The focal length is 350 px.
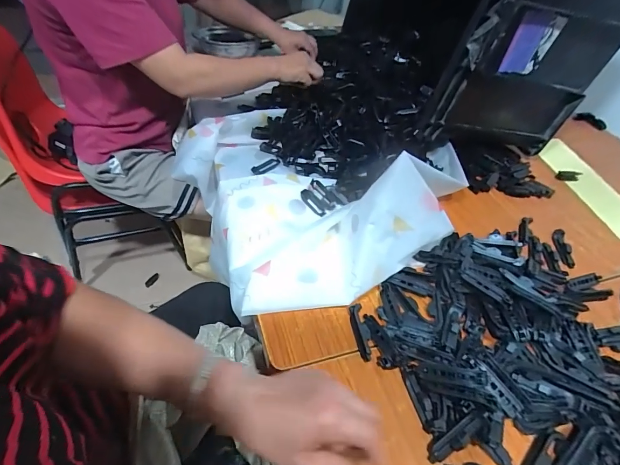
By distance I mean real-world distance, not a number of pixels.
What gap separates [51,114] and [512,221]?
1138mm

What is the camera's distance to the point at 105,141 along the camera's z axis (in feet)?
2.350

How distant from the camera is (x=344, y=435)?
27.8cm

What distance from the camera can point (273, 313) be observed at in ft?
1.504

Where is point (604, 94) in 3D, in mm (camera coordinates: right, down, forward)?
(773, -366, 946)

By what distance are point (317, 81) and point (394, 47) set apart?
248 mm

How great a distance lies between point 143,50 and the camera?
57.1 cm

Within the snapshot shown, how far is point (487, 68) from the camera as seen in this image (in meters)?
0.583

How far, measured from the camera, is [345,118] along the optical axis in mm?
730

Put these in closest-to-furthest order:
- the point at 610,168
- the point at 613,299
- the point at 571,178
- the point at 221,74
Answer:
the point at 613,299, the point at 221,74, the point at 571,178, the point at 610,168

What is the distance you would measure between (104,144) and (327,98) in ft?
1.631

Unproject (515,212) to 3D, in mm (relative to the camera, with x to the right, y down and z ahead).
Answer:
(387, -40, 676)

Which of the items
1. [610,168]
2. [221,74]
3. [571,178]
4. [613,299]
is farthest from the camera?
[610,168]

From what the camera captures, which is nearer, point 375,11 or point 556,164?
point 556,164

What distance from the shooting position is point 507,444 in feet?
1.275

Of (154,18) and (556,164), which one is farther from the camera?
(556,164)

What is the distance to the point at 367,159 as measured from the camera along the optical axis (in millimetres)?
659

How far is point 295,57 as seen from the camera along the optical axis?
725 millimetres

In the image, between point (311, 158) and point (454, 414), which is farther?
point (311, 158)

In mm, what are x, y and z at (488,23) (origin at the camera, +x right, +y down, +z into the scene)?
(269, -315, 532)

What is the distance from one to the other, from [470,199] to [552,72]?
0.842ft

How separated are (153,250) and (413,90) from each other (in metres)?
0.958

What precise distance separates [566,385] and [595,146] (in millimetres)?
707
